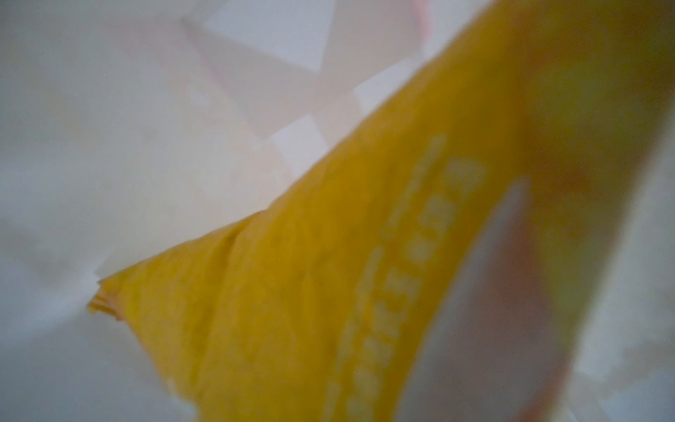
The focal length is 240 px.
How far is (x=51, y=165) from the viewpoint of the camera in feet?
0.465

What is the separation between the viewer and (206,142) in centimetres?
22.4

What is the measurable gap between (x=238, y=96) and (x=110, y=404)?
286mm

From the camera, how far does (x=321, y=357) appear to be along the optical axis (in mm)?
62

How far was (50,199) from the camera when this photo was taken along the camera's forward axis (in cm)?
13.5

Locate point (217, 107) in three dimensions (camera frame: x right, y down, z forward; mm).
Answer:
(-119, -123, 252)

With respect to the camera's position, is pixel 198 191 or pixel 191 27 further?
pixel 191 27

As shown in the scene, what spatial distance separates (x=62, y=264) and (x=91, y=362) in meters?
0.052

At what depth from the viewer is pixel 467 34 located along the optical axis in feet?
0.198

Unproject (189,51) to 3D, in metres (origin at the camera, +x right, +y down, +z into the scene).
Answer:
(-0.153, -0.185, 0.261)

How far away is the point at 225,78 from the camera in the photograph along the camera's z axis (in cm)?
28.0

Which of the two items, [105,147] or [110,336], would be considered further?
[105,147]

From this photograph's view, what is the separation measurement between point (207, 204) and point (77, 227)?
0.078 meters

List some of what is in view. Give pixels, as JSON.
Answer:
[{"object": "yellow packet", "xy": [292, 292]}]

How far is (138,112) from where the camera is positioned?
0.628ft

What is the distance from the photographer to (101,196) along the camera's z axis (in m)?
0.152

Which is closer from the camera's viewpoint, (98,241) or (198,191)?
(98,241)

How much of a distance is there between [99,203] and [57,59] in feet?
0.361
